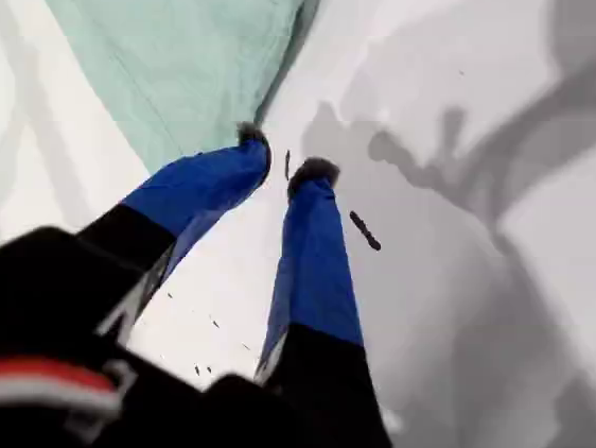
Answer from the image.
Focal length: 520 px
From where this photo was taken, how far away is point column 382, row 250 in cm? Number only.
20.4
From where this photo was taken, how far away is point column 355, row 15 in cm? Number only.
19.5
From where this photo was taken, how far away is point column 578, row 236 in cm? Number only.
15.8
From where this photo was taken, how far away is point column 575, row 49 in cm? Number only.
15.0
From where this photo was taken, how far away is point column 390, row 371 in cm? Number only.
21.1
From where this photo was taken, how far away is point column 453, row 87 in cm? Number only.
17.5
Is the gap between the camera and point column 379, row 176 smaller than 50 centimeters?
yes
